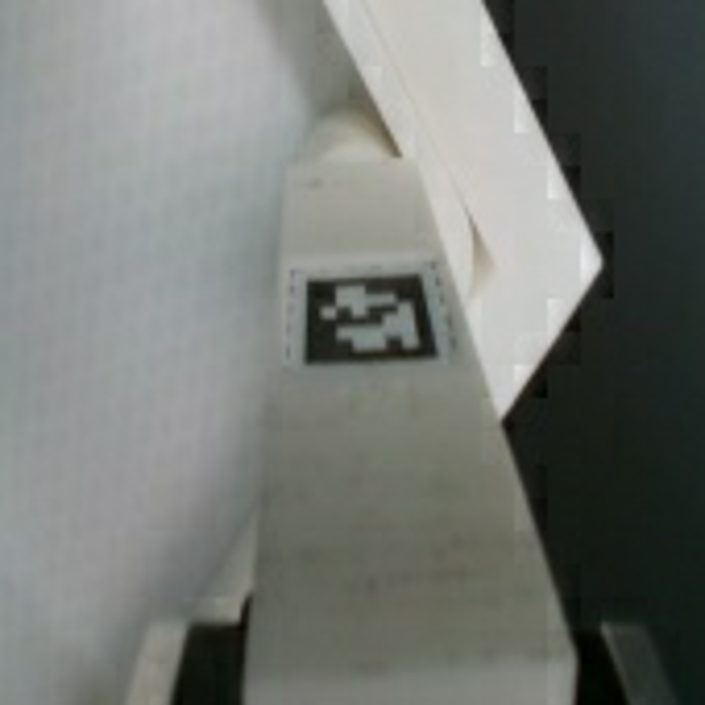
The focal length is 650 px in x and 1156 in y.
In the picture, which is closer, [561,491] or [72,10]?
[72,10]

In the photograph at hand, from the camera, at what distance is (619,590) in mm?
225

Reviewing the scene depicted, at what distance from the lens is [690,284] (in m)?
0.203

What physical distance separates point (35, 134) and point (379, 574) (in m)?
0.149

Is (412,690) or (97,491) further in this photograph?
(97,491)

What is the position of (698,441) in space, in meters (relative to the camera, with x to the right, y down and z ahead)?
(0.113, 0.016, 0.215)

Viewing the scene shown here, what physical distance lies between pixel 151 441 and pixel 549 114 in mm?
131

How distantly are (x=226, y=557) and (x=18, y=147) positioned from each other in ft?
0.297

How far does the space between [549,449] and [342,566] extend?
0.509 feet

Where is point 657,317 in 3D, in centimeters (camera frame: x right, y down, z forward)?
(9.5, -0.6, 20.4)

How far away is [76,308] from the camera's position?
0.191m

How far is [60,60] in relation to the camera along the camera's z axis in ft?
0.578

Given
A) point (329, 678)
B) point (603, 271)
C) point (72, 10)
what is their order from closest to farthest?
point (329, 678) → point (72, 10) → point (603, 271)

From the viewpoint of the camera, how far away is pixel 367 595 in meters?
0.069

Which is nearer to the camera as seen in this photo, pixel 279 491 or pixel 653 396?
pixel 279 491

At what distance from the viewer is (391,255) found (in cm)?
11.3

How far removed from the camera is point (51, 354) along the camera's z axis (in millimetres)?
193

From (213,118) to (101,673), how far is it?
0.110m

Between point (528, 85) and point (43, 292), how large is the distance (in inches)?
5.64

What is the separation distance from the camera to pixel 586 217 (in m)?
0.196

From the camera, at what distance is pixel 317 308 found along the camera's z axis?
10.3cm

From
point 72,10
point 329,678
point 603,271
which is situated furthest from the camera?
point 603,271

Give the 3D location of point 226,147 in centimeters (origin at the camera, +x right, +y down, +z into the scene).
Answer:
(-3.6, -3.3, 18.4)
